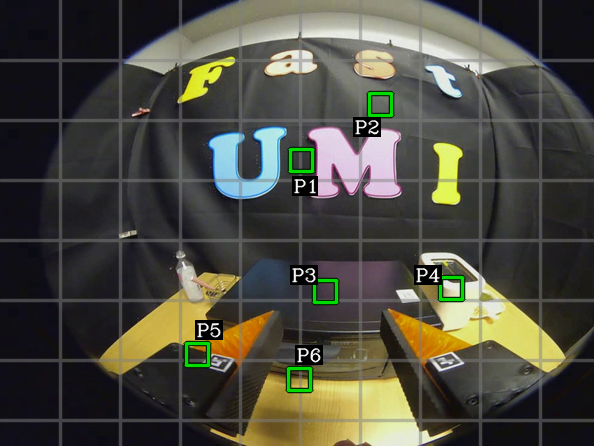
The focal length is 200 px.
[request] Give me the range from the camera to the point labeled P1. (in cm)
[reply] Approximately 74.1 centimetres.
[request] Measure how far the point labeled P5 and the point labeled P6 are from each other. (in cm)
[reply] Approximately 32.0 centimetres.
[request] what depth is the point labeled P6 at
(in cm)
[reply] Approximately 26.0 centimetres.
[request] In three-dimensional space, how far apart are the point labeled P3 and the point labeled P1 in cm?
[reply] Approximately 59.5 centimetres.
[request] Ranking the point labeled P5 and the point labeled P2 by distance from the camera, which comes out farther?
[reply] The point labeled P2.
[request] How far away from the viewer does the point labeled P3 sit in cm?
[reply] Approximately 29.5 centimetres.
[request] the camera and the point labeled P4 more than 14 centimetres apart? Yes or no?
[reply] Yes.
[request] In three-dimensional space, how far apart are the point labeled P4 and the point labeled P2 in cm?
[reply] Approximately 79.7 centimetres.
